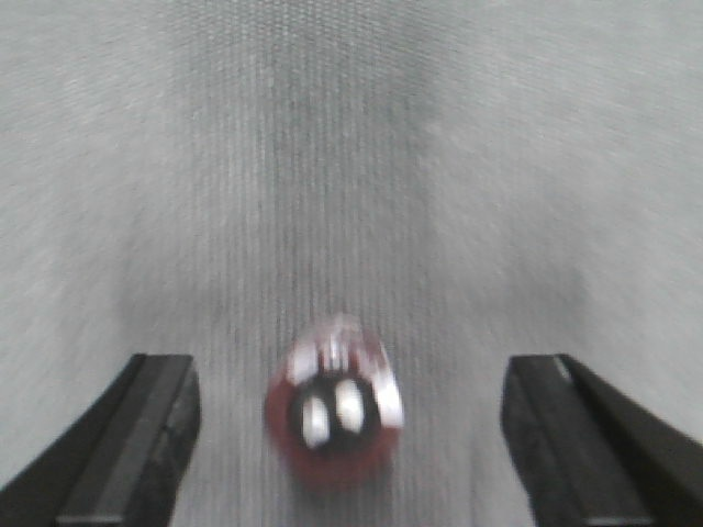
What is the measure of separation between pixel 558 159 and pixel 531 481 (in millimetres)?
90

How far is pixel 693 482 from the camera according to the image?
6.8 cm

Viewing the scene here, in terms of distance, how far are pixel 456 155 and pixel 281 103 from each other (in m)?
0.053

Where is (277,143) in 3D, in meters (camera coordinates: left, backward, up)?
(0.021, -0.159, 0.030)

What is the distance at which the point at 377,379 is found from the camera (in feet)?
0.445

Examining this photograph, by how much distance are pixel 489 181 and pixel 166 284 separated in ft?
0.316

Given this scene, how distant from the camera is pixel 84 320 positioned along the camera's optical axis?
0.507ft

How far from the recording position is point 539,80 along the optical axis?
0.151 meters

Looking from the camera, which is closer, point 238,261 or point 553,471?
point 553,471

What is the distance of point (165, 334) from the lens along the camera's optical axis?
0.156 m

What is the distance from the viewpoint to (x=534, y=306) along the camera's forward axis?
152mm

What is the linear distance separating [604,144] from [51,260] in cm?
15.8

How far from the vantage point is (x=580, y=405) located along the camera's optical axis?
9.4 cm

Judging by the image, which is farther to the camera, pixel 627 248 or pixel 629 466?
pixel 627 248

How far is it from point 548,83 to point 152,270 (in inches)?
4.85

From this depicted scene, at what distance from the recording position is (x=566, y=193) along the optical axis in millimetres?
151

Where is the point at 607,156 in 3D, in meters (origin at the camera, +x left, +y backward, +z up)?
(-0.071, -0.150, 0.025)

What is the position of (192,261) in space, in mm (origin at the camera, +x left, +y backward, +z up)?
(45, -157, -5)

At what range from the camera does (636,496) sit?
7.4 cm

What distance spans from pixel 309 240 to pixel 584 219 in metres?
0.077
